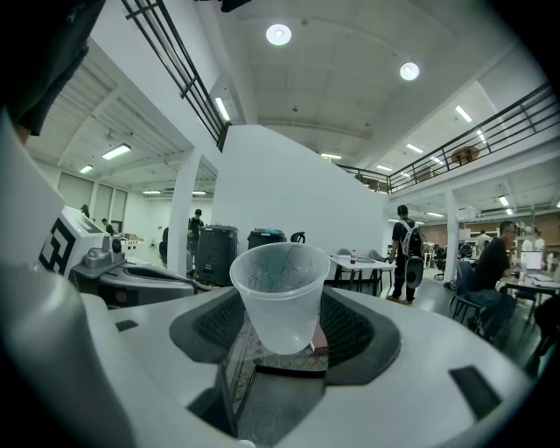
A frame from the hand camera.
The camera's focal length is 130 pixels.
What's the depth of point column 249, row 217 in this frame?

102 inches

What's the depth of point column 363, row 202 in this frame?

109 inches

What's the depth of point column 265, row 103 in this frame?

167 inches

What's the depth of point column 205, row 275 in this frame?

71 inches

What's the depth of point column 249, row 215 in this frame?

102 inches

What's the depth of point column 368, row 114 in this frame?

153 inches

